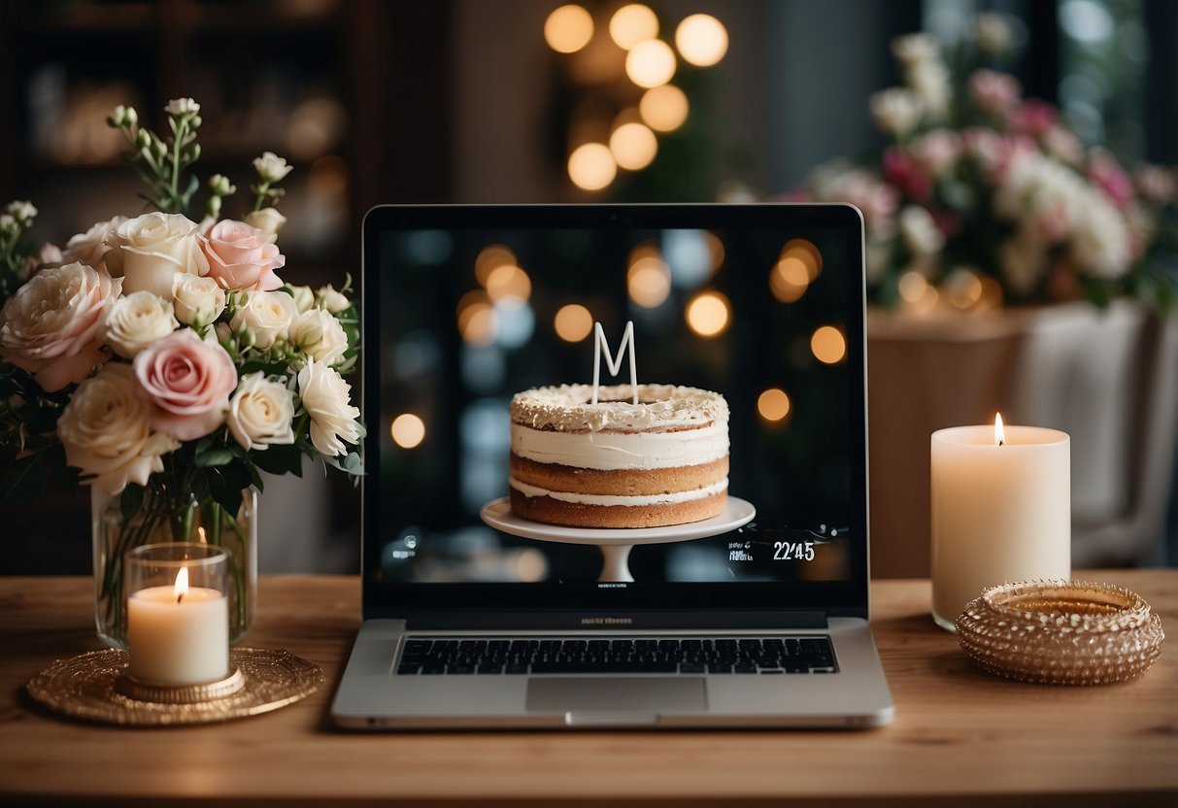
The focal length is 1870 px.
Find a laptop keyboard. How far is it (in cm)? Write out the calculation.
Location: (617, 657)
Endpoints: (401, 657), (831, 654)
Size in pixels = sqrt((831 - 401)**2 + (657 - 654)**2) = 430 px
True size ~ 24.7 cm
Distance from the camera = focal length * true size / size in pixels = 1870 * 24.7 / 430 = 107.4 cm
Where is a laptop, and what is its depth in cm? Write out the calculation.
Location: (571, 586)
Endpoints: (595, 726), (628, 209)
Size in pixels = sqrt((628 - 595)**2 + (726 - 209)**2) = 518 px
True size ~ 31.5 cm
Distance from the camera = focal length * true size / size in pixels = 1870 * 31.5 / 518 = 113.7 cm
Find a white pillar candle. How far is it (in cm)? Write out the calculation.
Location: (996, 510)
Endpoints: (952, 628), (1027, 427)
Size in pixels = sqrt((1027 - 952)**2 + (628 - 427)**2) = 215 px
True size ~ 13.1 cm
Distance from the camera = focal length * true size / size in pixels = 1870 * 13.1 / 215 = 113.9 cm
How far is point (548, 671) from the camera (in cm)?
105.2
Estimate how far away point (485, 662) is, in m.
1.064
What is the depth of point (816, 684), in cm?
103.2
